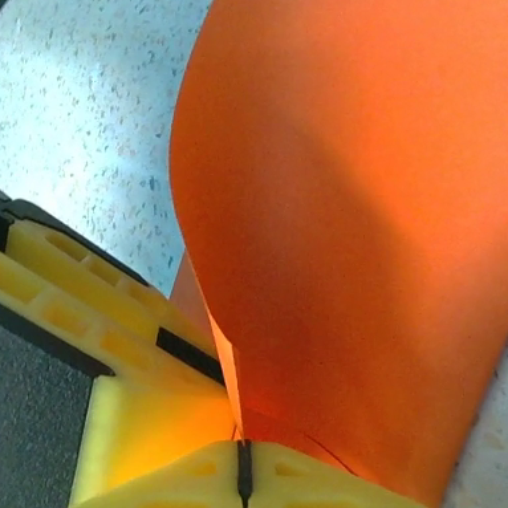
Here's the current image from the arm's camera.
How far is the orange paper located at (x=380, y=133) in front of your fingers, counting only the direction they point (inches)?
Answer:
approx. 1.4 in
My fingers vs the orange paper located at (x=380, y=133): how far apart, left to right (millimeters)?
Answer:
26 mm to the right
